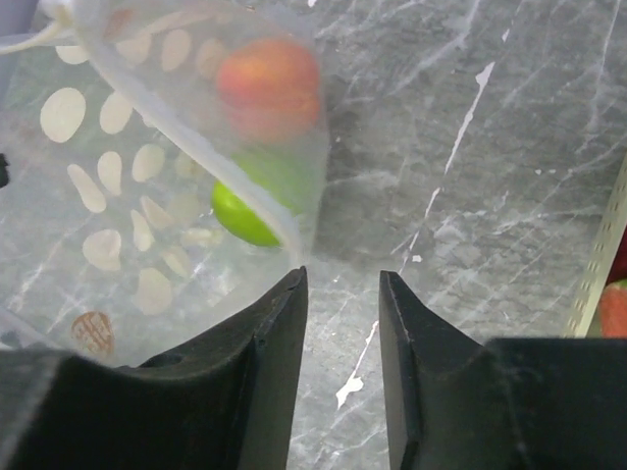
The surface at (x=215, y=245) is 0.000 m above the tabletop.
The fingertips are 0.239 m off the tabletop.
